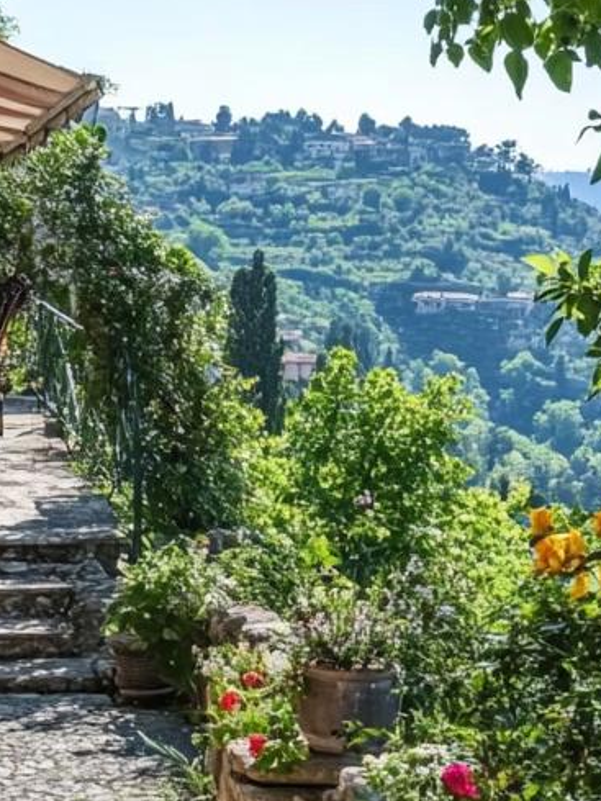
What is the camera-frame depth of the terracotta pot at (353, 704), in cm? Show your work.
Opposite edges: (294, 709), (399, 709)
Real size across the line of sight ≈ 33.5 cm
Size in pixels = 399 - 294 = 105 px
Focal length ≈ 1700 px
Depth = focal length * real size / size in pixels = 1700 * 33.5 / 105 = 542.4 cm
